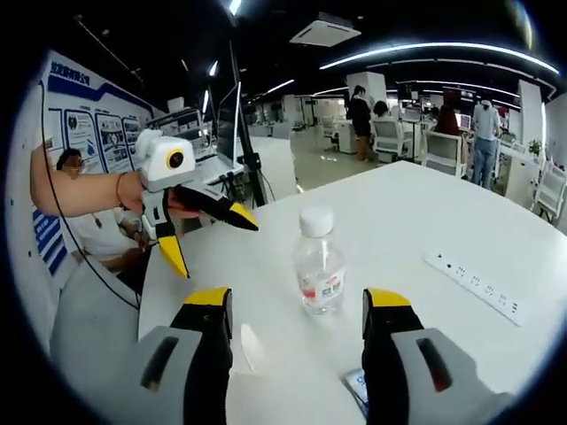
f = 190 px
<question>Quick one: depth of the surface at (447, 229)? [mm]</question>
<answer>roughly 350 millimeters</answer>
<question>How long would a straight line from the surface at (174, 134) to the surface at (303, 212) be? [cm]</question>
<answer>roughly 532.3 centimeters</answer>
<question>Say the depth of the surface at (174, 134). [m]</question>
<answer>roughly 3.980 meters</answer>
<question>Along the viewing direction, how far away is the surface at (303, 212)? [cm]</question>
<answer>roughly 17.9 centimeters</answer>
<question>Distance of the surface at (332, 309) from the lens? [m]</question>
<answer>roughly 0.229 meters</answer>
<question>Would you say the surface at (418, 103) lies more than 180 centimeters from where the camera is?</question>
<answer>yep</answer>
